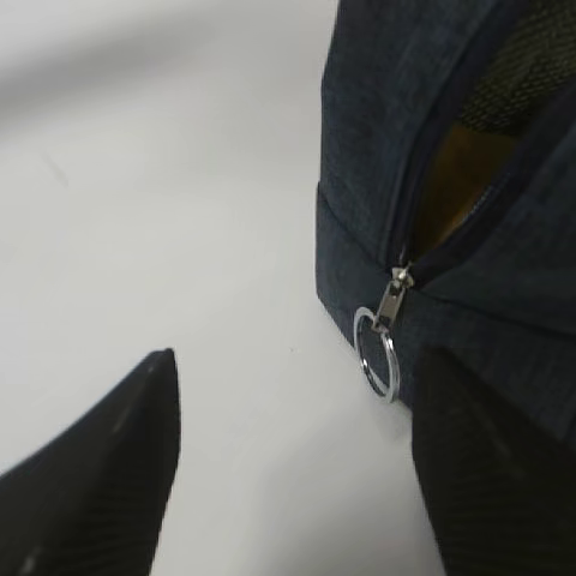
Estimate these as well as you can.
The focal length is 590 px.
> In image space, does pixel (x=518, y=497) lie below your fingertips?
Yep.
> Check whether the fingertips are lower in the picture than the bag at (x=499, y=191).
Yep.
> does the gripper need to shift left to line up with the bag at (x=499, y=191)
Nope.
